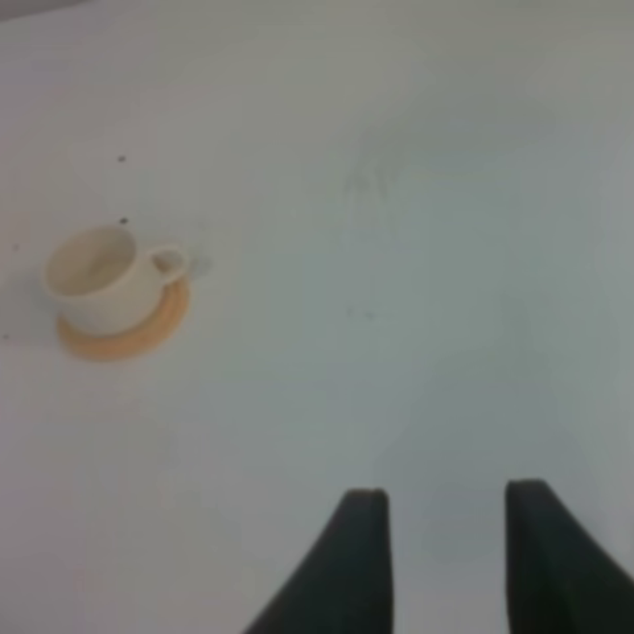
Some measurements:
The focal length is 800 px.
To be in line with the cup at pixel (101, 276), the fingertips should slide 0.175 m to the left.
